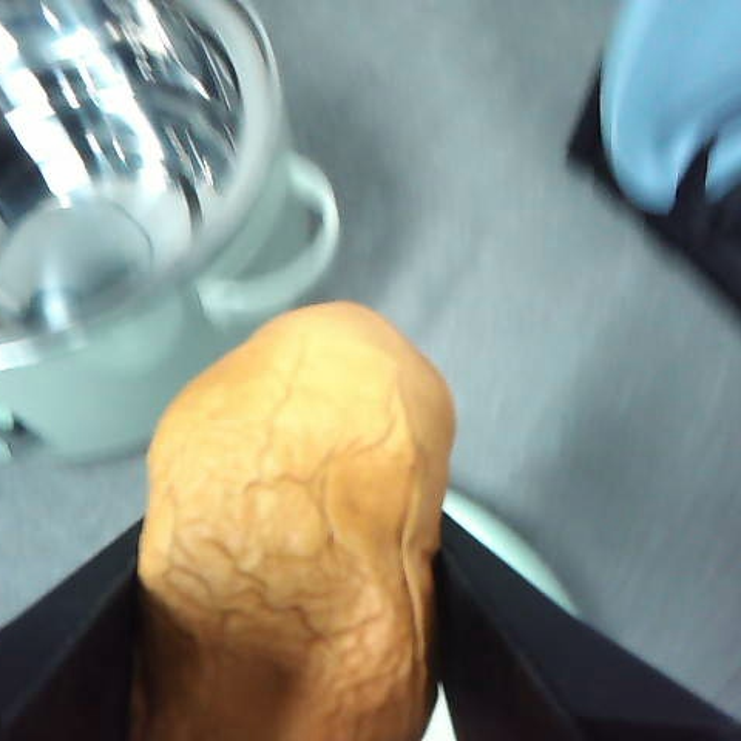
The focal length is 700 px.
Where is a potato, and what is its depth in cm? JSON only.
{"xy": [295, 525], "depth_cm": 9.1}
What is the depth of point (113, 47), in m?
0.360
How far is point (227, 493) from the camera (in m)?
0.093
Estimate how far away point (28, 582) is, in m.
0.355
